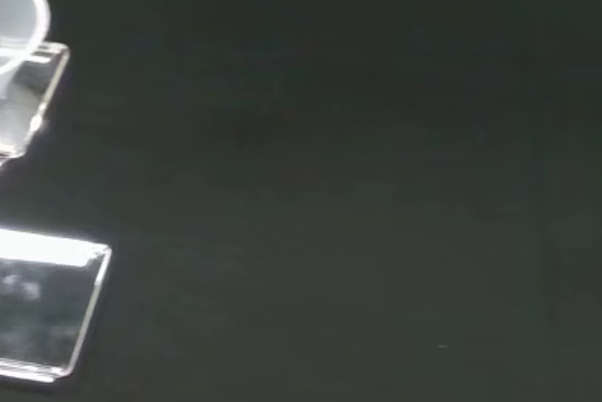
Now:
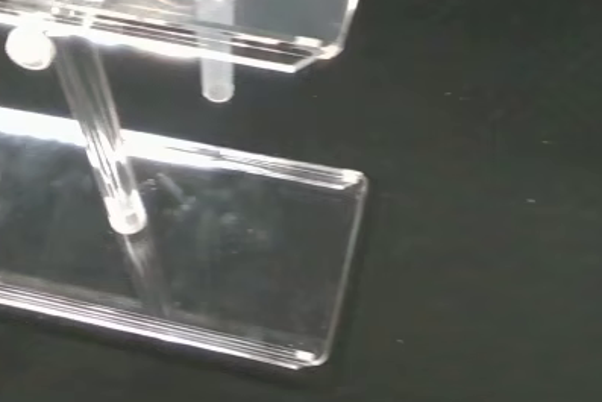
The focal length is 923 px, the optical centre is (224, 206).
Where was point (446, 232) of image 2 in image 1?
[163, 282]
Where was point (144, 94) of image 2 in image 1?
out of view
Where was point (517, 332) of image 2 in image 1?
[204, 346]
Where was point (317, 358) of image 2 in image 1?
[64, 371]
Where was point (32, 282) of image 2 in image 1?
out of view
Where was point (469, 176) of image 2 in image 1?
[181, 244]
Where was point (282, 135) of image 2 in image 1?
[52, 220]
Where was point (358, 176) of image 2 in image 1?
[104, 247]
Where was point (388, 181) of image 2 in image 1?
[126, 249]
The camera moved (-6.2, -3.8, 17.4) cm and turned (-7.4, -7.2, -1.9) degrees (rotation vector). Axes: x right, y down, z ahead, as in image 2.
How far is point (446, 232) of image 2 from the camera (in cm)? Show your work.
In image 1: (163, 282)
Lens distortion: small
Without the rotation = (163, 282) rotated by (7.4, 7.2, 1.9) degrees = (279, 162)
Parallax in x = 279 - 446 = -167 px
Pixels from centre = 279 - 224 = 55 px
Depth = (focal length * move right - pixels from centre * move ahead) / parallax = (923 * (-6.2) - 55 * 17.4) / (-167) = (-5722.6 - 957) / (-167) = -6679.6 / (-167) = 40.0 cm
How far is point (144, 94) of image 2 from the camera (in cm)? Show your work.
In image 1: out of view, so can't triangulate
Depth by eye: about 46.1 cm
